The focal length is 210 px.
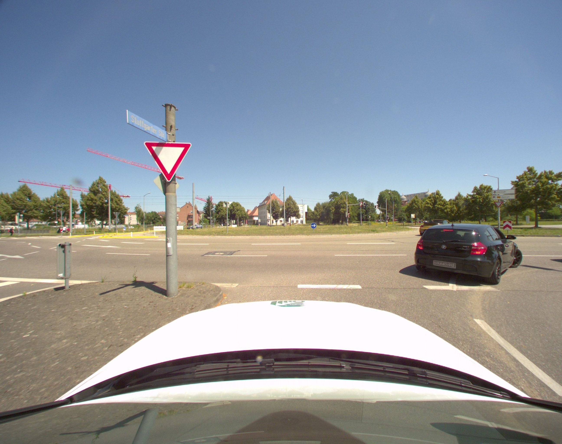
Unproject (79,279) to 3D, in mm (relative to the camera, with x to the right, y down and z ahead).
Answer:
(-5738, 1628, 5888)

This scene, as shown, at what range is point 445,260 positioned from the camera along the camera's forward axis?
17.1 feet

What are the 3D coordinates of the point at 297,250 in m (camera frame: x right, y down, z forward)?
(0.63, 1.45, 10.46)

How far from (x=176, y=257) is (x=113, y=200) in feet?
211

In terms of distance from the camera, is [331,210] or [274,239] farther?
[331,210]

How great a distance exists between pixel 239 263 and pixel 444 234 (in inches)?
253

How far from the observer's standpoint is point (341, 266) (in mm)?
6895

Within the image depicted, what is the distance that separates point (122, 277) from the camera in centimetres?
600

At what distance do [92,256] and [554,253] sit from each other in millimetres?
20409

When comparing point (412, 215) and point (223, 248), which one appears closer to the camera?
point (223, 248)

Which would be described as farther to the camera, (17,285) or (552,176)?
(552,176)

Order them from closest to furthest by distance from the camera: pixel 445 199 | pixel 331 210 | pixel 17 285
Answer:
pixel 17 285
pixel 445 199
pixel 331 210

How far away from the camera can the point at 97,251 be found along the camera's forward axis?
11.8 meters

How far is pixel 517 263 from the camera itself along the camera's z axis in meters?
6.64

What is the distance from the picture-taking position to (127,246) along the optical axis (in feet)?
45.6

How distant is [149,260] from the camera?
8.70 m

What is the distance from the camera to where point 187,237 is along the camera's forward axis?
778 inches

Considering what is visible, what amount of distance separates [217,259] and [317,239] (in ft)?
28.1

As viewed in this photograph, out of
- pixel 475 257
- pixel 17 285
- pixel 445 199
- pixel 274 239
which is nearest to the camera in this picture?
pixel 475 257

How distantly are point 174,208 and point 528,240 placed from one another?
1621 inches

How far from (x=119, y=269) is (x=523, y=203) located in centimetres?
5669

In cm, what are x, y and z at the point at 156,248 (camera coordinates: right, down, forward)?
(-774, 162, 1265)

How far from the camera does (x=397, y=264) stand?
701 centimetres
